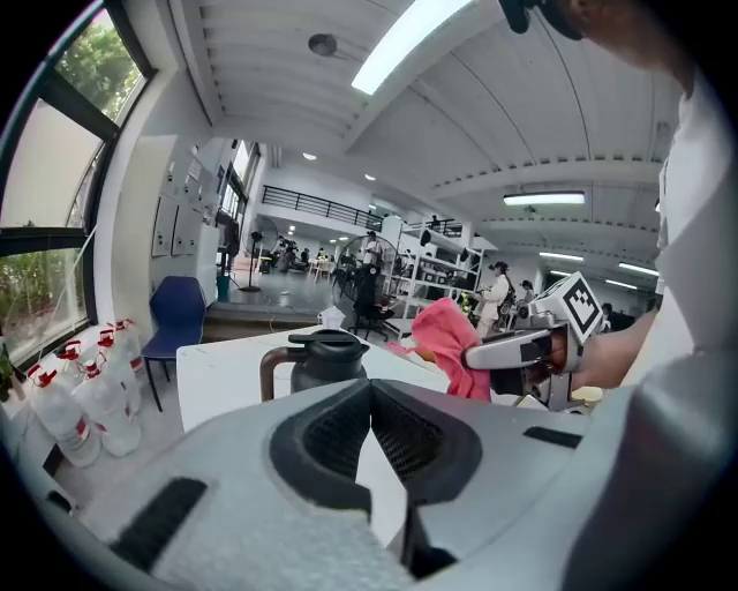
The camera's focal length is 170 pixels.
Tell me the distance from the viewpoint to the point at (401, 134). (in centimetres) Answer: I'd say 179.0 centimetres.
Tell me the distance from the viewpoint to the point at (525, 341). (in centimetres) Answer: I'd say 14.7 centimetres.
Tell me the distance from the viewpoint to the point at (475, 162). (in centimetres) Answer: I'd say 193.1 centimetres.
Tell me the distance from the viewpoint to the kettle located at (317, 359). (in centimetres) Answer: I'd say 23.9 centimetres.
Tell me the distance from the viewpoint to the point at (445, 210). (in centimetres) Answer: I'd say 339.3 centimetres.
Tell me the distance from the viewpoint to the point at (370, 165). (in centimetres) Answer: I'd say 246.7 centimetres.
